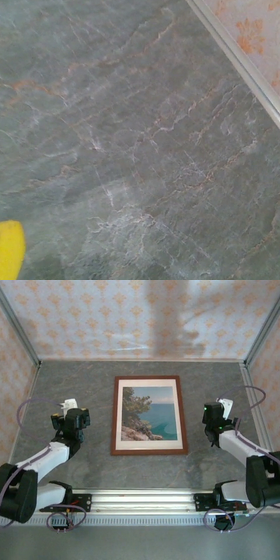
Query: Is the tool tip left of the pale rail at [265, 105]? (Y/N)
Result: Y.
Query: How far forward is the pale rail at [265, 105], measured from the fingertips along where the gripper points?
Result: 7.3 inches.
